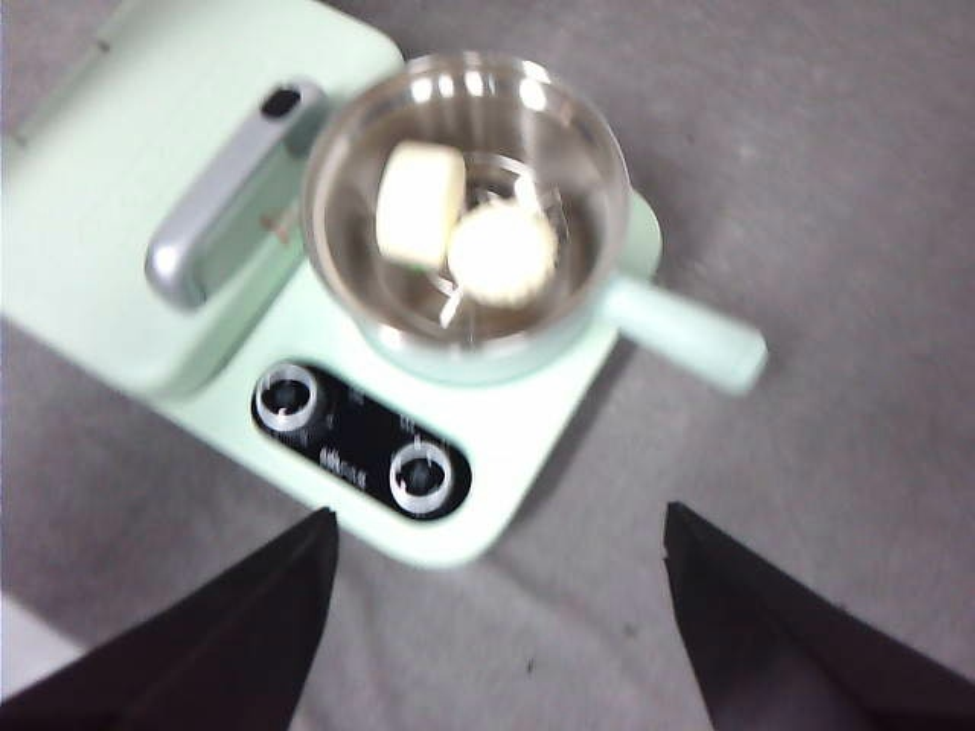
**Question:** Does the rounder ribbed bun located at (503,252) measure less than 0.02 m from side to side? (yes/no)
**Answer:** No

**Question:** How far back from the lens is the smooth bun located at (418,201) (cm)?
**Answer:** 33.7 cm

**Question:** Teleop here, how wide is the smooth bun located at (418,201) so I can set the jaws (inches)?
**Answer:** 1.6 in

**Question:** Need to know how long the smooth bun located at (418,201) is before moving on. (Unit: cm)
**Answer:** 6.1 cm

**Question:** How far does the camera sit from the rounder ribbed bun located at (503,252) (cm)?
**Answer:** 33.2 cm

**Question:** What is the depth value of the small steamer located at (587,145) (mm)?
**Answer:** 314 mm

